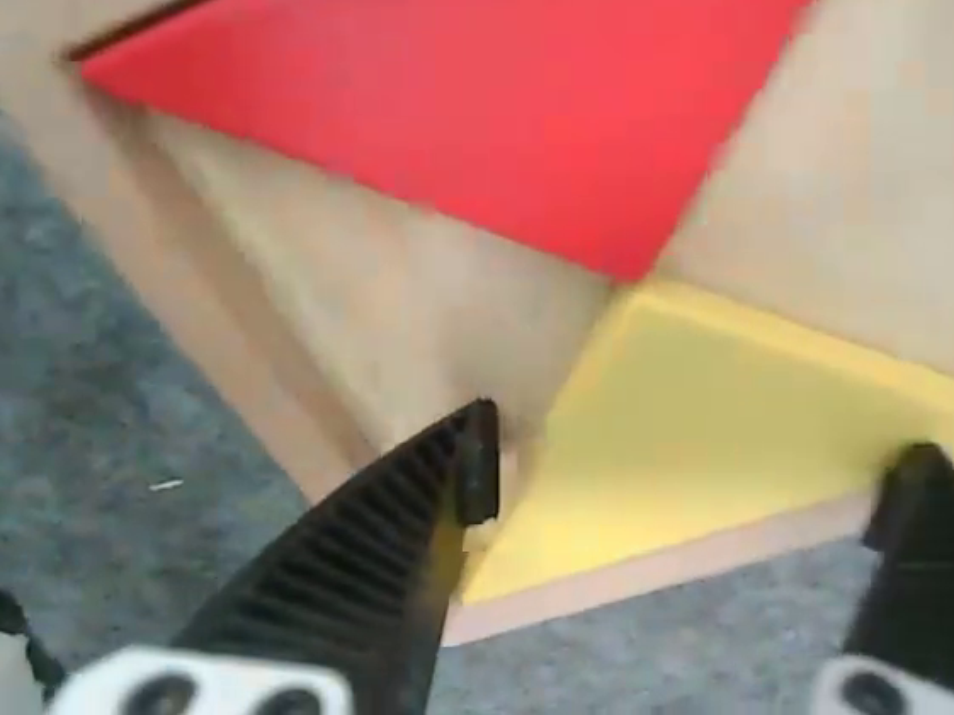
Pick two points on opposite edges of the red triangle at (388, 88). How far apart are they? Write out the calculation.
Physical size: about 8.0 cm
Endpoints: (106, 88), (757, 88)
Size in pixels = 757 - 106 = 651 px
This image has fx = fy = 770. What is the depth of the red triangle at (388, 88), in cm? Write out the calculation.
Depth = focal length * physical size / size in pixels = 770 * 8.0 / 651 = 9.5 cm
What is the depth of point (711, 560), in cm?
14.2
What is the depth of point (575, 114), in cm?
9.7
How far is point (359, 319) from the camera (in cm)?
11.9
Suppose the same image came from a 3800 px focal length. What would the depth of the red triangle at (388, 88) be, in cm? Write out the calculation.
Depth = focal length * physical size / size in pixels = 3800 * 8.0 / 651 = 46.7 cm
